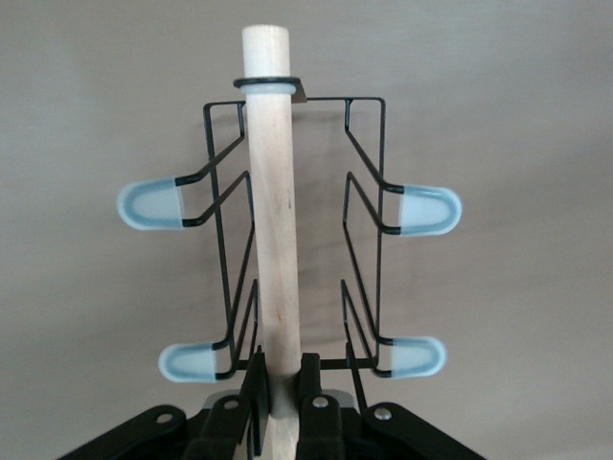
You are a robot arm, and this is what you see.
am i right that pixel (225, 90) is further from camera than the rod at (274, 221) yep
Tell me the distance from the camera to pixel (560, 245). I need it in cm. Just the number. 37.6
Pixel (560, 245) to the rod at (274, 221), how far in cm? Just the number. 36.8
Pixel (107, 331) and pixel (528, 85): distance in cm? Just the number. 48.1
Depth estimate for pixel (528, 85), please. I need it in cm. Just the number. 32.7
Find the depth of pixel (482, 444). I need it in cm. Just the number. 46.1
What is the true 3D distance from pixel (171, 410) to pixel (225, 90) in cm? Just the number. 28.0
Based on this photo, what's the distance between pixel (482, 444) and pixel (79, 82) in cm? Just the number. 59.1
